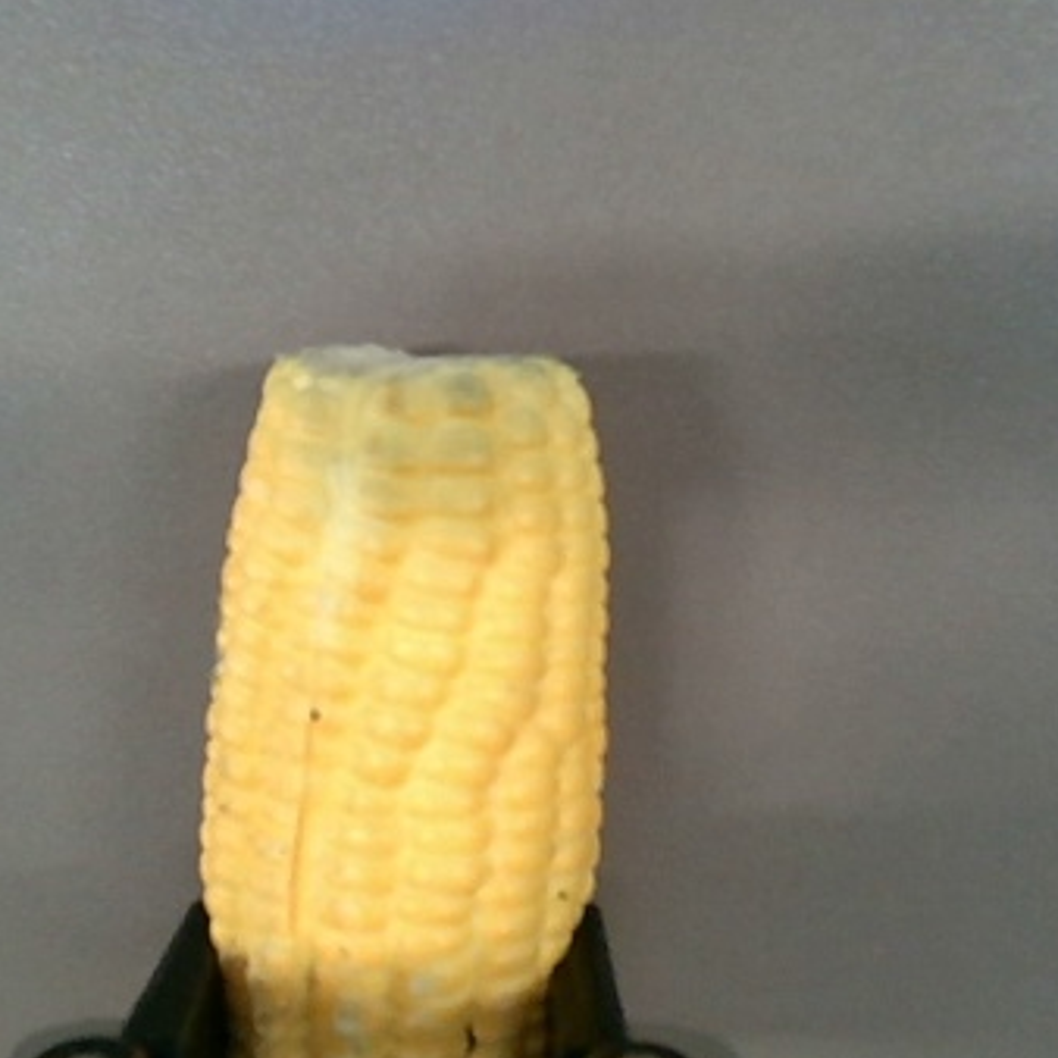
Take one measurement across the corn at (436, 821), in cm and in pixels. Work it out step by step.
Real size ≈ 4.4 cm
Edge pixels: (206, 809), (597, 831)
Size in the image = √((597 - 206)² + (831 - 809)²) = 392 px
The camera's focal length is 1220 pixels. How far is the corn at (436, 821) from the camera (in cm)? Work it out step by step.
Depth = focal length · real size / size in the image = 1220 · 4.4 / 392 = 13.7 cm
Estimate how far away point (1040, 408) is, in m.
0.150
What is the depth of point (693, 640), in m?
0.159
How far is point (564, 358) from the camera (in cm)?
15.2
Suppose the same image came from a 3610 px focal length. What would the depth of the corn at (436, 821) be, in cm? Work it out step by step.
Depth = focal length · real size / size in the image = 3610 · 4.4 / 392 = 40.5 cm
